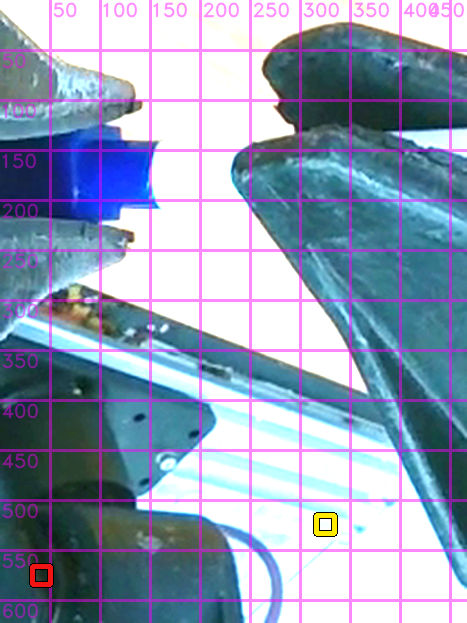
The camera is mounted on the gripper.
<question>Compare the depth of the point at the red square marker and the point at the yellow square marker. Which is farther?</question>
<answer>My answer is the point at the yellow square marker.</answer>
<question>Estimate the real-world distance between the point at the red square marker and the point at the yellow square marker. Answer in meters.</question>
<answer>I get 0.337 metres.</answer>
